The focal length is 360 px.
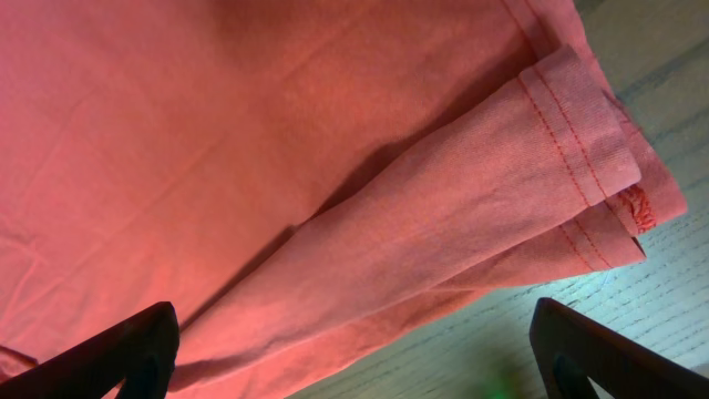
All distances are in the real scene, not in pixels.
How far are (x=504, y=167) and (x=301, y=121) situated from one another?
0.301ft

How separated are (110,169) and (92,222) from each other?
0.048 meters

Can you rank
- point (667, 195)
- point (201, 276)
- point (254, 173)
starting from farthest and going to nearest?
point (201, 276), point (254, 173), point (667, 195)

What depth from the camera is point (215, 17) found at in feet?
0.516

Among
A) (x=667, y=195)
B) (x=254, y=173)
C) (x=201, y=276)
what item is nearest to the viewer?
(x=667, y=195)

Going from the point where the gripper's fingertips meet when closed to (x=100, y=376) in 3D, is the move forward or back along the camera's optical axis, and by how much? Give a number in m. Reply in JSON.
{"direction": "back", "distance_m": 0.025}

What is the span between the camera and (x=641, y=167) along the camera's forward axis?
0.135 metres

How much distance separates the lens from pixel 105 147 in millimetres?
202

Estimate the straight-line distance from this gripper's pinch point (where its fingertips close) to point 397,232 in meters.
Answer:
0.075

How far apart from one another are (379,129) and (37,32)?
0.587 feet

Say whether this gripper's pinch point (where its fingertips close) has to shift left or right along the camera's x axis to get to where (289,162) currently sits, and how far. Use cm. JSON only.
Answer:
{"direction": "left", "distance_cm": 3.1}

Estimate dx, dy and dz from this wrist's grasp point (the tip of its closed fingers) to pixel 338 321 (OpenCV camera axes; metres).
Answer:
(-0.007, 0.036, 0.109)

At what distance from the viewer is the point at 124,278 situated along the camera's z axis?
248 mm

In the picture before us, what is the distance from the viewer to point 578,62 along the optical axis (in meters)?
0.116

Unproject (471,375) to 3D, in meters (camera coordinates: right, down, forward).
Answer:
(0.076, 0.112, 0.225)

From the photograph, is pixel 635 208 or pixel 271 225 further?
pixel 271 225

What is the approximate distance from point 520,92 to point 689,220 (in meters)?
0.105

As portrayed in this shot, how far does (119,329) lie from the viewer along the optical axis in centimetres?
7.7

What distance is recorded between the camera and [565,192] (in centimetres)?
13.5

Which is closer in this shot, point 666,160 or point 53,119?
point 666,160

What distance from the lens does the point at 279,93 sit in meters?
0.166

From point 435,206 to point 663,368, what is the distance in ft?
0.317

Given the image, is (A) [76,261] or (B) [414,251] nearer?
(B) [414,251]

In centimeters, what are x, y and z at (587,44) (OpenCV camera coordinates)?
(8.9, -5.8, 13.4)

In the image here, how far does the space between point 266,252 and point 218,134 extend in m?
0.072

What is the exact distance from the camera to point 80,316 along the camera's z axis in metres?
0.279

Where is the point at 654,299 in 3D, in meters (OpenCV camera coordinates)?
(0.150, 0.050, 0.176)
